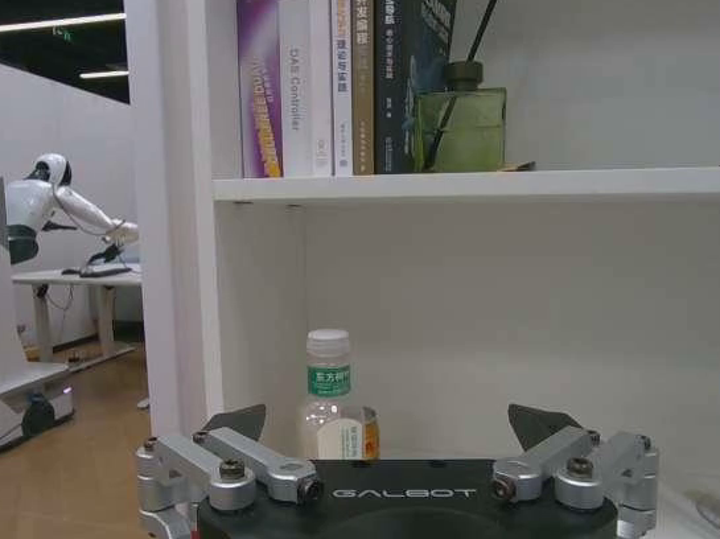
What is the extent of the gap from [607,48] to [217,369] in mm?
551

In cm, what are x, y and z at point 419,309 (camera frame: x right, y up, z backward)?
(7.7, -5.3, -67.6)

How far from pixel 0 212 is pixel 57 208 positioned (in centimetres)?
39.9

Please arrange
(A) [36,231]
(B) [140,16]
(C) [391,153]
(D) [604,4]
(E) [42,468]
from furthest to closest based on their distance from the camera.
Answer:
(A) [36,231], (E) [42,468], (B) [140,16], (D) [604,4], (C) [391,153]

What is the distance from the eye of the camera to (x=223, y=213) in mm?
487

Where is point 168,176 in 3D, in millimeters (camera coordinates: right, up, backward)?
(-277, 134, -757)

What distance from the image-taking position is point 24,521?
181.0cm

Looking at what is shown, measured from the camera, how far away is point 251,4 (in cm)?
50.6

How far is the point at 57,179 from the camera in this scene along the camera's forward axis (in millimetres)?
2843

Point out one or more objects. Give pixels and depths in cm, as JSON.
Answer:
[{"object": "white-capped bottle", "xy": [329, 408], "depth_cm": 47.7}]

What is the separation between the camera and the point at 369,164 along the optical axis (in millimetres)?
485

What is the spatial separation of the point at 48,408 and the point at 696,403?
2835 millimetres

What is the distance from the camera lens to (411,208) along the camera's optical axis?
0.67 m

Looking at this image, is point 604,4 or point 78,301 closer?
point 604,4

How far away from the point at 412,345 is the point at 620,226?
28.9cm

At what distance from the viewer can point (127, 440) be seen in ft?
8.15

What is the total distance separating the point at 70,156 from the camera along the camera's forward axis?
4.35m

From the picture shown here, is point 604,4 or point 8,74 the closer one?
point 604,4
